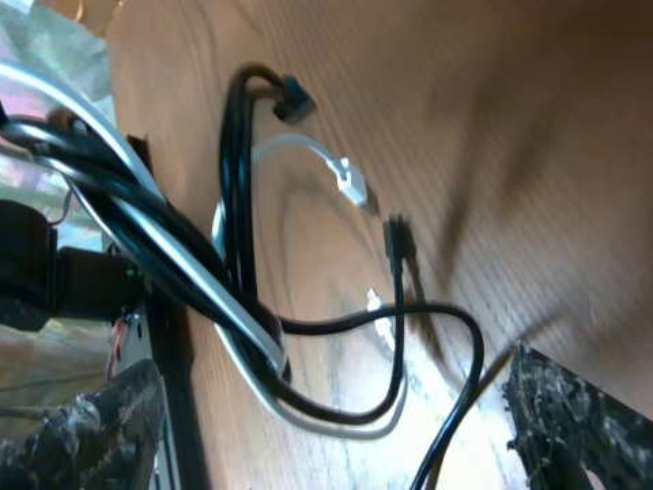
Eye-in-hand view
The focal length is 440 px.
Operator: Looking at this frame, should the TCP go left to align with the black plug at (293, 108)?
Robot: yes
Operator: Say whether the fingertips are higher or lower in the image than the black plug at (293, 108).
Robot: lower
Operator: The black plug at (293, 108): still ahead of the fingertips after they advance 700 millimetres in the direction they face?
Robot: no
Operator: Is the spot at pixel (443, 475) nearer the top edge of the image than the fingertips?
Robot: no
